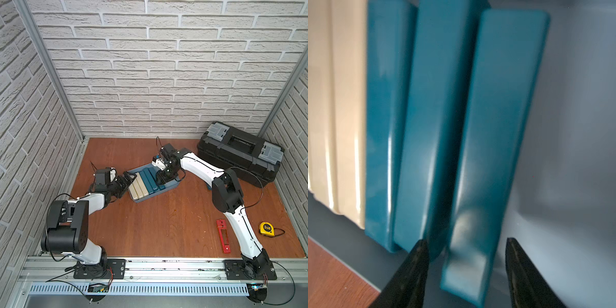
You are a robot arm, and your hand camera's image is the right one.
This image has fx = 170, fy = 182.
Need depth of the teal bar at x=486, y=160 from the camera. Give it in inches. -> 3.0
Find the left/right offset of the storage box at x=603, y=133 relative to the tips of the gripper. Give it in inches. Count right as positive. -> 2.7
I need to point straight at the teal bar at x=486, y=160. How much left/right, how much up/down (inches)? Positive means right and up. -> (0.2, 2.0)
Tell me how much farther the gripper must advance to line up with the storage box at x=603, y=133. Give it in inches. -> 0.9
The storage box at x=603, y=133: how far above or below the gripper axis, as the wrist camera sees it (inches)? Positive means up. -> 2.2
